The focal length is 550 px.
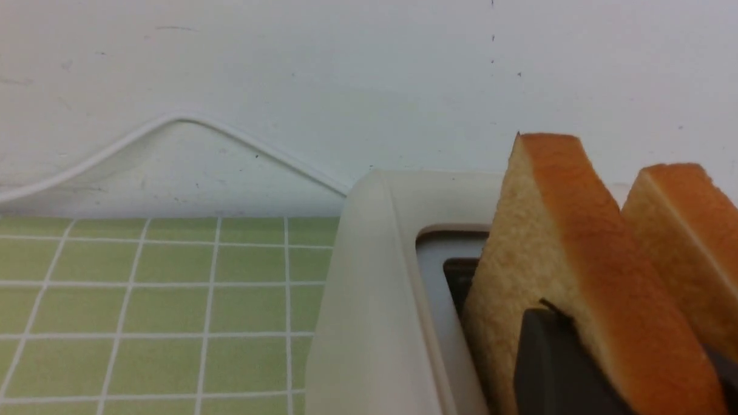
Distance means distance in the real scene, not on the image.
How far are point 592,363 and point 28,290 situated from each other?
348 millimetres

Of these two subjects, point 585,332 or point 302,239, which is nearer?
point 585,332

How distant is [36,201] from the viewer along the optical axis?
382 millimetres

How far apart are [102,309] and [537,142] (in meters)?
0.307

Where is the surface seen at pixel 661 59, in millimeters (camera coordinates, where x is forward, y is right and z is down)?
(380, 203, -102)

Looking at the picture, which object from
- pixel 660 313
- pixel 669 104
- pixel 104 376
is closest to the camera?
pixel 660 313

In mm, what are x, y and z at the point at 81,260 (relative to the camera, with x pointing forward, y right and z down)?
(364, -190, 35)

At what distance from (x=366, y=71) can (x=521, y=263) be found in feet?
0.873

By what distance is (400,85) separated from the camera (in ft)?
1.213

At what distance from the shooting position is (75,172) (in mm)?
370

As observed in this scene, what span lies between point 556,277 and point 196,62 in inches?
11.92

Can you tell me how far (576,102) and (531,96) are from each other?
35mm

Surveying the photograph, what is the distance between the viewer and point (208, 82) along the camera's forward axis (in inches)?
14.05

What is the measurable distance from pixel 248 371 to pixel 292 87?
0.183 metres

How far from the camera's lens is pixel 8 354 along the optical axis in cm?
30.4

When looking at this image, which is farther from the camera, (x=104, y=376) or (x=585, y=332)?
(x=104, y=376)

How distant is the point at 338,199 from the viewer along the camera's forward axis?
430mm

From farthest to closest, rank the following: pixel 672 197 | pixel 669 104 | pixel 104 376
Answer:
1. pixel 669 104
2. pixel 104 376
3. pixel 672 197

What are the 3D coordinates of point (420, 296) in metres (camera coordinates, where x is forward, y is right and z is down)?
(0.153, 0.014, 0.025)

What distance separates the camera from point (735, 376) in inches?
3.41

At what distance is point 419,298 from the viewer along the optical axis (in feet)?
0.501

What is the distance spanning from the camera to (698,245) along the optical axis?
106 millimetres
